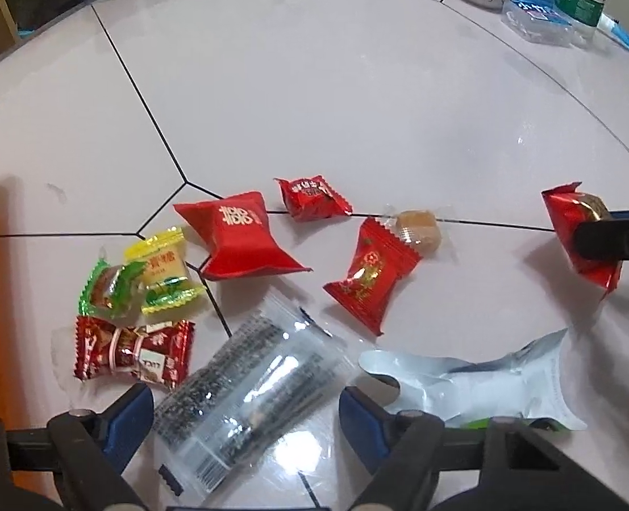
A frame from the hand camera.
What is the distance between the camera and the spot at pixel [133, 426]? I need it in centimeters. No need to be exact.
11
what is the distance from camera to the spot at pixel [12, 222] minus the distance to the red candy at [570, 216]
I need it in centimeters. No need to be exact.
3
How far does the camera sit from the spot at pixel [30, 389]? I need it in centimeters. No need to be exact.
16
Please verify whether the lens is less than 71 cm from the spot at pixel [383, 103]. (Y/N)
Y
Could you estimate how far the spot at pixel [389, 95] is from the camera? I need it in centimeters. No need to be exact.
30
